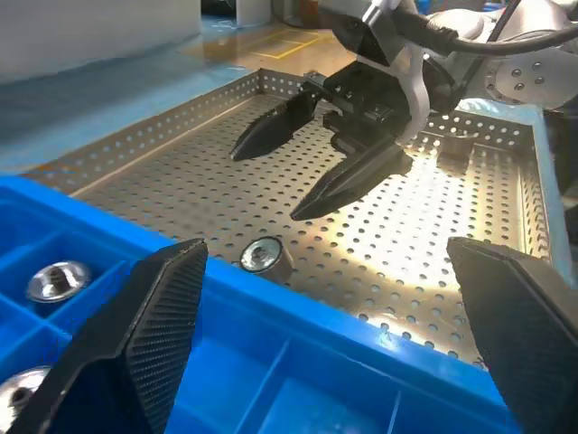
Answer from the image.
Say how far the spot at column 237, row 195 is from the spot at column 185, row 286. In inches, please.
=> 10.6 inches
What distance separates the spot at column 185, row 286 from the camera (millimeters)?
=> 86 millimeters
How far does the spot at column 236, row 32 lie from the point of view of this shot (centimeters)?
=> 95.5 centimeters
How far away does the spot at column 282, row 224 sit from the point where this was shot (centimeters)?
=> 31.7 centimeters
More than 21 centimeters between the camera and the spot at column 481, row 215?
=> Yes
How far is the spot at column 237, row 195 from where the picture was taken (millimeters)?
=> 351 millimeters
